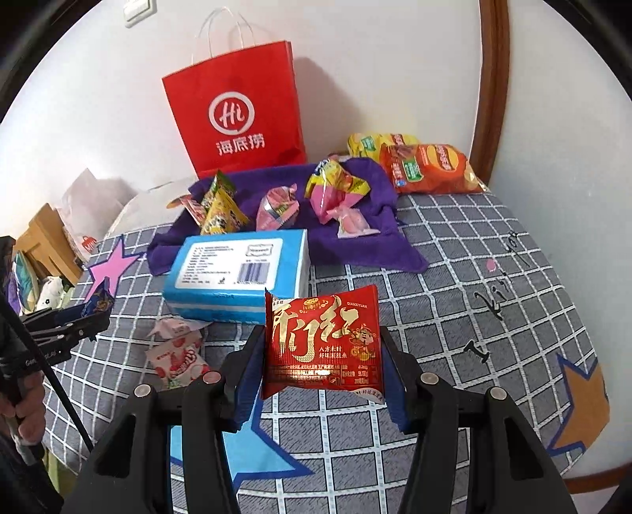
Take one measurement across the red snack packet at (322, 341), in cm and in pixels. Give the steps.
True size ~ 5.0 cm
Opposite edges: (266, 339), (380, 344)
Size in the image = sqrt((380 - 266)**2 + (344 - 339)**2) = 114 px
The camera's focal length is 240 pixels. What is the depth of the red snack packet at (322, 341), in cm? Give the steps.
Depth = focal length * true size / size in the image = 240 * 5.0 / 114 = 10.5 cm
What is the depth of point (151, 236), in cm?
38.0
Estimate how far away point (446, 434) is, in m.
0.048
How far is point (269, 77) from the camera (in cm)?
29.8
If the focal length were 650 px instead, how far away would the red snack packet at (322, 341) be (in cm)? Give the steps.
Depth = focal length * true size / size in the image = 650 * 5.0 / 114 = 28.5 cm
